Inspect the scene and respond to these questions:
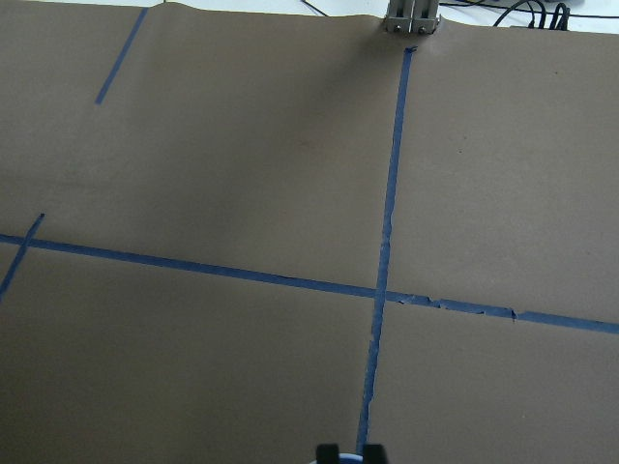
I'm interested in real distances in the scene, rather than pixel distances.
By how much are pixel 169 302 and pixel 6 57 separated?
48.9 cm

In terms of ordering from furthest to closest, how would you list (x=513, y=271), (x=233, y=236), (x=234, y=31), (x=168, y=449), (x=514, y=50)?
(x=234, y=31) > (x=514, y=50) > (x=233, y=236) > (x=513, y=271) > (x=168, y=449)

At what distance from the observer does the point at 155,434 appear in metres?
0.40

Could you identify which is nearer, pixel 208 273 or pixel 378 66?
pixel 208 273

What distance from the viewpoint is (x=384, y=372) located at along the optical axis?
0.41 metres

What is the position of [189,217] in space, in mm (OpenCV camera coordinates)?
(-138, -14, 506)

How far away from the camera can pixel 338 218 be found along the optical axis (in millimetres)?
490

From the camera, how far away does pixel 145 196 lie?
0.52 meters

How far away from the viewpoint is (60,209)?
0.53 metres

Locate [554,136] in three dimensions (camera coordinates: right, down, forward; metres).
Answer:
(0.282, -0.109, 0.517)

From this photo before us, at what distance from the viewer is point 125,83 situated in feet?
2.01

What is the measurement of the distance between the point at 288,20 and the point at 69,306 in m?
0.47

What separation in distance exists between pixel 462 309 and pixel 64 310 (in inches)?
15.97

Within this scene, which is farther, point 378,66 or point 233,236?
point 378,66

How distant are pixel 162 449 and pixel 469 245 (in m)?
0.35

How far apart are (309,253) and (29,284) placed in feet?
1.00

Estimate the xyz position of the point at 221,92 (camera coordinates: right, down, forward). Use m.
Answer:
(-0.118, -0.183, 0.590)

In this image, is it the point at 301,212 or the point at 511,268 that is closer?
the point at 511,268

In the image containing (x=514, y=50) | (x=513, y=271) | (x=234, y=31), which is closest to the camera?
(x=513, y=271)

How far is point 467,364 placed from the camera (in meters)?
0.41

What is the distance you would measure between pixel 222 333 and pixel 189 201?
163 mm

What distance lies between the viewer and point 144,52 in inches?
25.07

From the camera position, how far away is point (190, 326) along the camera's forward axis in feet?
1.47
